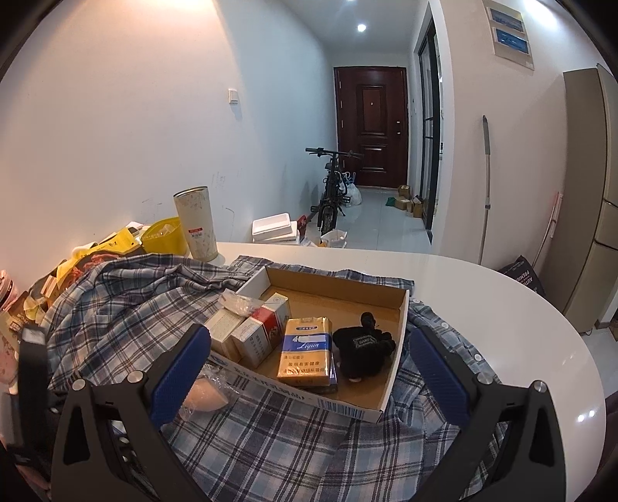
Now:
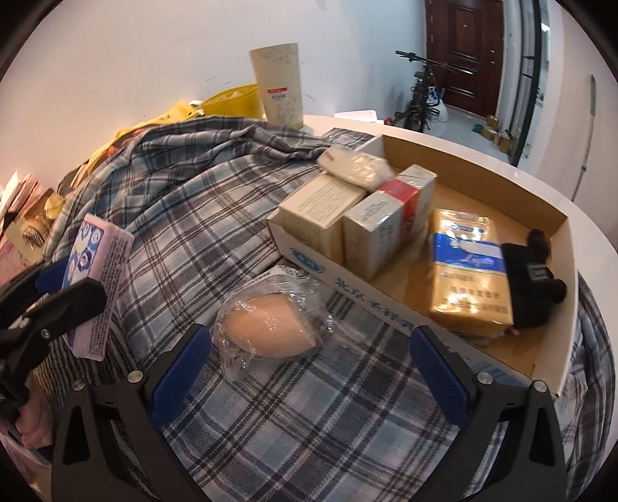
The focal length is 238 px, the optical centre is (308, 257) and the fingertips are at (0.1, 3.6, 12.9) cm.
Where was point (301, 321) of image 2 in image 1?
[217, 390]
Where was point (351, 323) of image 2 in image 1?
[248, 391]
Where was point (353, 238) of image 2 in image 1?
[239, 345]
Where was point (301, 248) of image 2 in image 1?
[213, 353]
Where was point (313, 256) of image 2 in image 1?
[220, 357]
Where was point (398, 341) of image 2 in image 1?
[276, 397]
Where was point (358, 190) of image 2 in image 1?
[240, 318]
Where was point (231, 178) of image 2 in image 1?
[169, 305]
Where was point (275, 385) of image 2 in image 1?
[211, 427]
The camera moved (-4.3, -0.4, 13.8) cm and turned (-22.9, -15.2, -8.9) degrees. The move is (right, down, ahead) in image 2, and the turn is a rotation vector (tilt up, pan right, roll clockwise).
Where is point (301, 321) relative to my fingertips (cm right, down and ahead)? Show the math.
Match in image 1: (217, 390)
Lens distortion: too large to triangulate
Depth ≈ 12.6 cm
Right of the camera = (x − centre x) × depth / focal length = (301 − 308) × 12.6 / 238 = -0.4 cm
Down from the camera = (y − centre y) × depth / focal length = (321 − 257) × 12.6 / 238 = 3.4 cm
From the fingertips = (right, down, depth) − fingertips = (-0.4, 3.4, 12.6) − (0.1, 3.6, 12.9) = (-0.5, -0.2, -0.3) cm
Would the fingertips close on that exact spot? yes
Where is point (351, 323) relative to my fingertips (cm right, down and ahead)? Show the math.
Match in image 1: (248, 391)
Lens distortion: too large to triangulate
Depth ≈ 15.6 cm
Right of the camera ≈ 2.9 cm
Down from the camera ≈ 4.5 cm
From the fingertips = (right, down, depth) − fingertips = (2.9, 4.5, 15.6) − (0.1, 3.6, 12.9) = (2.8, 0.9, 2.7) cm
Would the fingertips close on that exact spot? no
